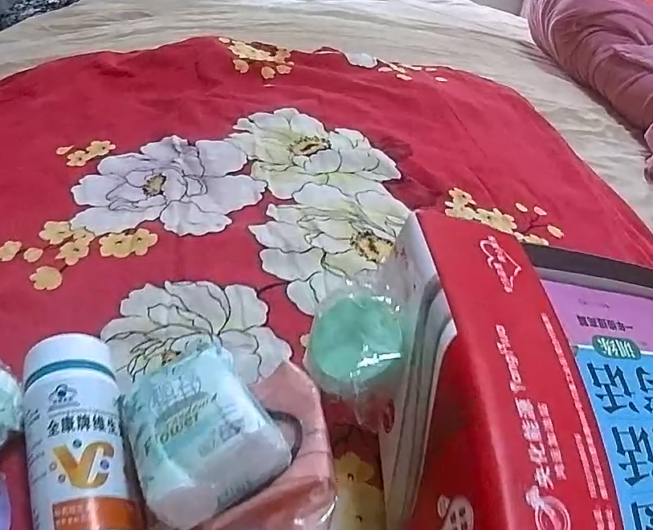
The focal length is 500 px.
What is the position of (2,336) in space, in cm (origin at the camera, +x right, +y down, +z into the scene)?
(-19.2, 3.4, 24.8)

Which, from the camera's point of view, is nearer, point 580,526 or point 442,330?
point 580,526

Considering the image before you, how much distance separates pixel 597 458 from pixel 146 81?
1.907 ft

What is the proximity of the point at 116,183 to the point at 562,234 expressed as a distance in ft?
1.289

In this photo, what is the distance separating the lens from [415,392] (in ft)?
0.649

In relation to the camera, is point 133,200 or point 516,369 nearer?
point 516,369

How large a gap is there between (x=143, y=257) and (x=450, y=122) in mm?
397

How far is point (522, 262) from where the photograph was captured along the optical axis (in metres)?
0.236

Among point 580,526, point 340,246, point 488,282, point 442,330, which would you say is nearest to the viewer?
point 580,526

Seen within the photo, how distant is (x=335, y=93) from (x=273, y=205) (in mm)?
252

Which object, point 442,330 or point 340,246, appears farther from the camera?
point 340,246

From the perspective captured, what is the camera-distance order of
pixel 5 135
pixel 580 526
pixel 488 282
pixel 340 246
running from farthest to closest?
pixel 5 135 → pixel 340 246 → pixel 488 282 → pixel 580 526

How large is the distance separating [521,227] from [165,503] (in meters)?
0.371

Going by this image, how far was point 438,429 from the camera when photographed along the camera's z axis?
0.571 ft

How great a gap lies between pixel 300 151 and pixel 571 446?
351mm

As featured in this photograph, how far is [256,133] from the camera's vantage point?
0.464 metres

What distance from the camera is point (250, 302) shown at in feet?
0.947

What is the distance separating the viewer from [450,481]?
156 mm

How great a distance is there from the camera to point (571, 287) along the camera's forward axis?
1.157 feet

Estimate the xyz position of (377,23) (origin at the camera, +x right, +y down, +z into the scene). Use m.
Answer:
(0.134, -0.520, 0.965)

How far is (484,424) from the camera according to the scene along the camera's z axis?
0.519 feet

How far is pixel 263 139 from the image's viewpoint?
1.504 feet

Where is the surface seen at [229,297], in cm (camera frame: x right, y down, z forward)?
(-5.8, 1.9, 28.9)
